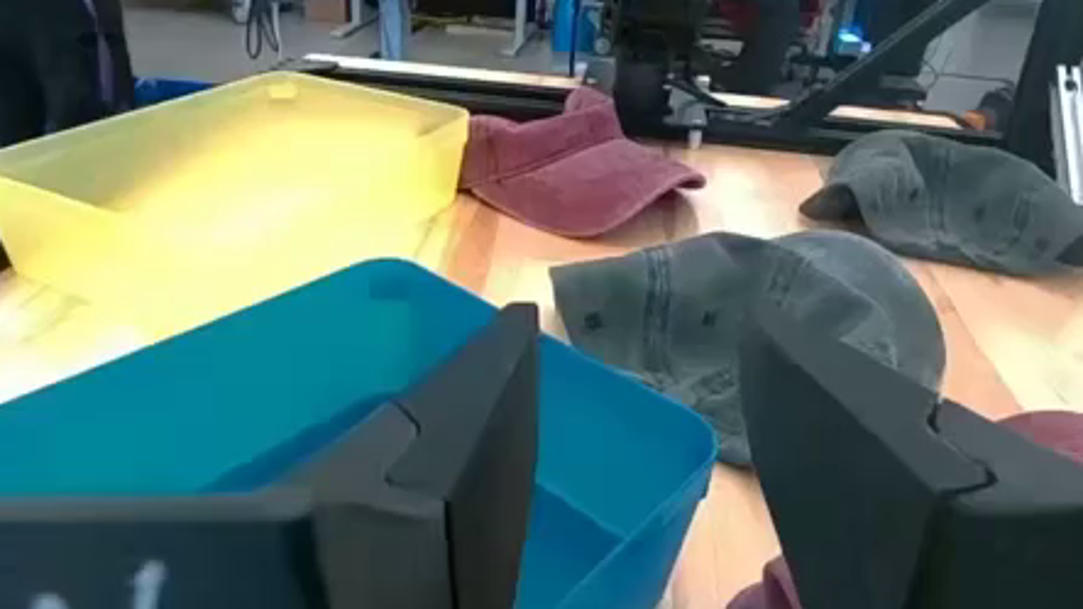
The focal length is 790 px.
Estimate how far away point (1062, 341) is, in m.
0.484
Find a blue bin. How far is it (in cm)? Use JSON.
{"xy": [169, 421], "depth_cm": 30.5}
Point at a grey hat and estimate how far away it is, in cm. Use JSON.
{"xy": [653, 304], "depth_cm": 41.7}
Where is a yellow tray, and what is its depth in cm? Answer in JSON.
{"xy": [240, 165], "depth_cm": 61.0}
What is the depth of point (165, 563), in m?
0.036
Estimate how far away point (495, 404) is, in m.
0.074
